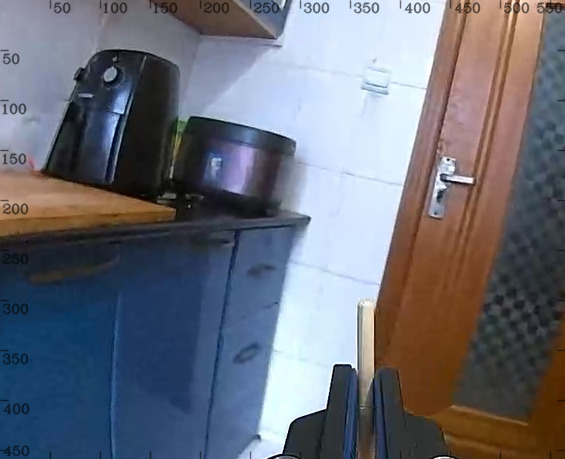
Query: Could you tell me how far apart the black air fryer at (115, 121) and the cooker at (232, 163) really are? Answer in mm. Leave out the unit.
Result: 356
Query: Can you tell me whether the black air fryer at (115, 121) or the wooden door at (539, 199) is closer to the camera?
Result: black air fryer
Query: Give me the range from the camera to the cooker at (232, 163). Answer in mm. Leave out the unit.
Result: 1092
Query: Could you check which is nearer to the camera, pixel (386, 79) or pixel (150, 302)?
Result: pixel (150, 302)
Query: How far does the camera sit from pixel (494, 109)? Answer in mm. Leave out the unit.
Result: 1150
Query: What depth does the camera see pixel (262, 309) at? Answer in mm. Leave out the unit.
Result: 1234
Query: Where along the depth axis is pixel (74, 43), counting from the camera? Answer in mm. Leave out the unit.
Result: 976
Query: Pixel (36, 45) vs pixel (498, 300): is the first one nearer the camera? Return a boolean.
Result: true
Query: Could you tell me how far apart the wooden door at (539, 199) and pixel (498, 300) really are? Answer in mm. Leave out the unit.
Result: 318
